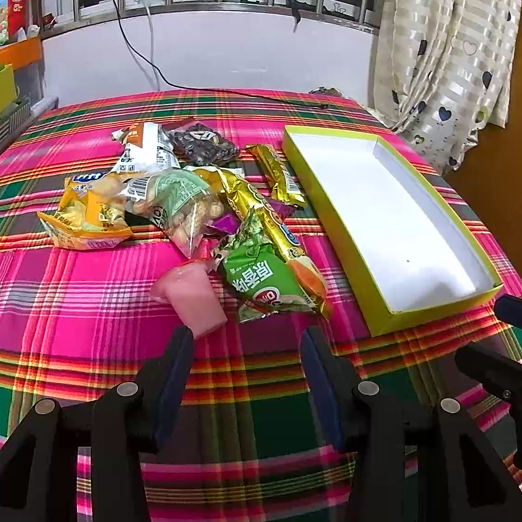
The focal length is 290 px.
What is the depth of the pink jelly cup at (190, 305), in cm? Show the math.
Actual size ≈ 4.5 cm
Edge pixels: (176, 266), (201, 336)
Apparent size = √((201 - 176)² + (336 - 266)²) = 74 px
Depth = focal length × actual size / apparent size = 290 × 4.5 / 74 = 17.6 cm
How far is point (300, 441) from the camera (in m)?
0.142
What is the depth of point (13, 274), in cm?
20.2
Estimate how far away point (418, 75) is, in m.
0.612
